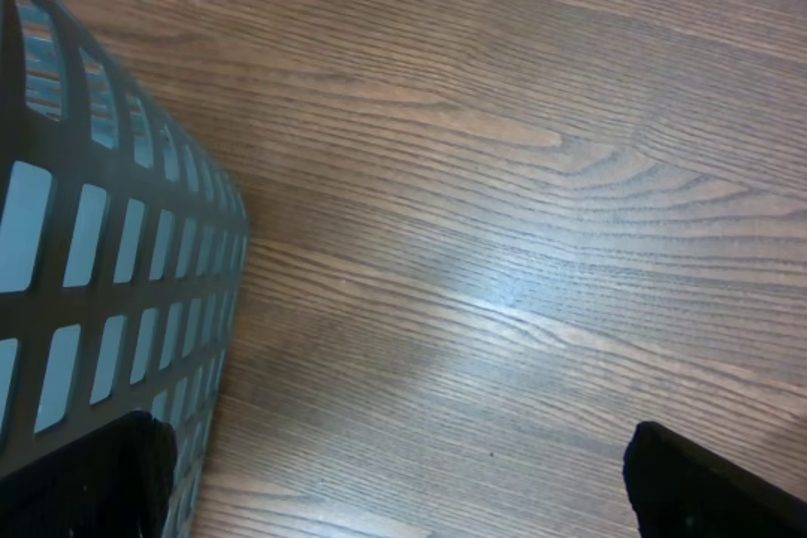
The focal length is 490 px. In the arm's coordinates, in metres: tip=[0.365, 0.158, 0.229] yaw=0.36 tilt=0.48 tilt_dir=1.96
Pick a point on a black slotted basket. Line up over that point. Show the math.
Black slotted basket: at (82, 221)
Spot straight below the gripper: (400, 329)
Gap right in the picture: about -0.078 m
Gap up in the picture: about 0.046 m
Picture right, in the arm's axes = (cos(yaw), sin(yaw)) = (cos(0.36), sin(0.36)) = (0.936, 0.352)
Picture up, in the arm's axes = (-sin(yaw), cos(yaw)) = (-0.352, 0.936)
Move = gap right * picture right + gap up * picture up = -0.078 * (0.936, 0.352) + 0.046 * (-0.352, 0.936) = (-0.089, 0.016) m
Goal = tip + move = (0.365, 0.158) + (-0.089, 0.016) = (0.276, 0.174) m
Length of the move = sqrt((-0.089)^2 + 0.016^2) = 0.090 m
Lined up already (within 0.02 m)? 0.090 >= 0.02, so no
